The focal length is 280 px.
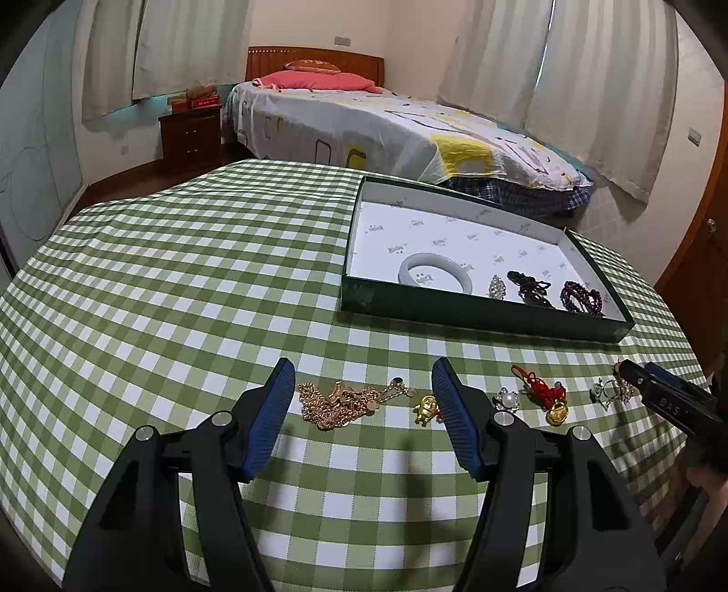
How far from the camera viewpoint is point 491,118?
1.512 m

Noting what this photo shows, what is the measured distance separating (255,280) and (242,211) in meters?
0.134

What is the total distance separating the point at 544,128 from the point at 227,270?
191.9cm

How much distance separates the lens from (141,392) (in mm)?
133

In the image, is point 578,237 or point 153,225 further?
point 578,237

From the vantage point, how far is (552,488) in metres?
0.055

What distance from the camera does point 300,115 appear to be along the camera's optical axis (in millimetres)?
843

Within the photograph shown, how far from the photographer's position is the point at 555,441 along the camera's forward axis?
0.215 feet

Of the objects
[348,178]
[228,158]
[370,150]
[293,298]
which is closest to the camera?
[293,298]

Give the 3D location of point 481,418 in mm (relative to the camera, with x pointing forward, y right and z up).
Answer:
(78, 37, -39)

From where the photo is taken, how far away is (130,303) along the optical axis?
0.181 metres

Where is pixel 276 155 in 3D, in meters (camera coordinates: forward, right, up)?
(1.094, -0.389, 0.613)

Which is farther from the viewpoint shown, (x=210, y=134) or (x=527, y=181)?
(x=210, y=134)

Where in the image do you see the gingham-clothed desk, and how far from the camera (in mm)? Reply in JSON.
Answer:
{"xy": [182, 273], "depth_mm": 218}

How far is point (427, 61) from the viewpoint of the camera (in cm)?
179.1

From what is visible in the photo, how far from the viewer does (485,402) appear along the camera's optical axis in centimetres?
8.5

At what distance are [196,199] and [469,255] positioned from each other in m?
0.360
